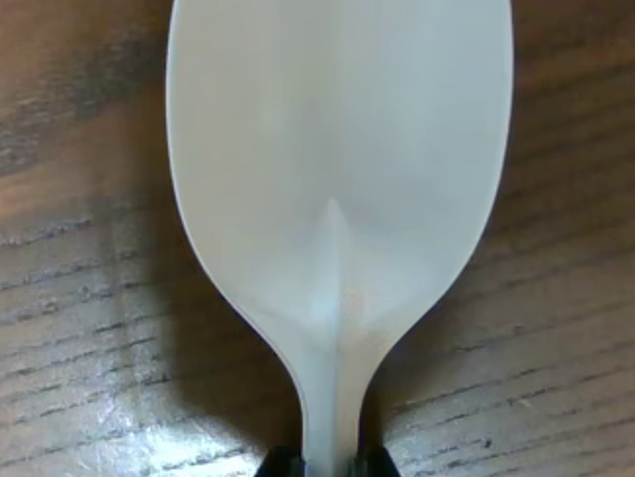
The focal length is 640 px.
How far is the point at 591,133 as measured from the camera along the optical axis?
7.7 cm

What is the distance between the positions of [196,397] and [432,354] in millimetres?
34

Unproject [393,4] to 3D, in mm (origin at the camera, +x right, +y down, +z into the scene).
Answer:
(8, -25, 69)

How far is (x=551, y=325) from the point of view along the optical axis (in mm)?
85

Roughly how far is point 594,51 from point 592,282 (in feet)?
0.096

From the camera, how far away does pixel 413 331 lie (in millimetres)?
85

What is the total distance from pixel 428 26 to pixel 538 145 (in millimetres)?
20

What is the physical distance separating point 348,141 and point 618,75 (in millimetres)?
33

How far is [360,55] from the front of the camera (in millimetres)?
70

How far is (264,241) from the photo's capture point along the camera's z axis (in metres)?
0.078

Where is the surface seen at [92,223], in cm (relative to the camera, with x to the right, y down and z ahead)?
(-2.9, -0.2, 8.3)

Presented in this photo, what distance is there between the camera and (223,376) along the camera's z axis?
0.292 feet

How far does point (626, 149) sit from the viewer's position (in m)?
0.077

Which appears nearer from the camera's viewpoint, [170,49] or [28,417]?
[170,49]

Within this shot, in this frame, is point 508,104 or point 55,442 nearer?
point 508,104

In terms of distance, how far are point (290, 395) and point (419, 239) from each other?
3.0cm

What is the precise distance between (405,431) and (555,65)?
53 millimetres

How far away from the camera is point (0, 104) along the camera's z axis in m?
0.079

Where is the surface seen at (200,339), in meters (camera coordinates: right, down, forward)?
(-0.016, 0.014, 0.087)

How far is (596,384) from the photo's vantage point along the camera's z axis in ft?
0.287
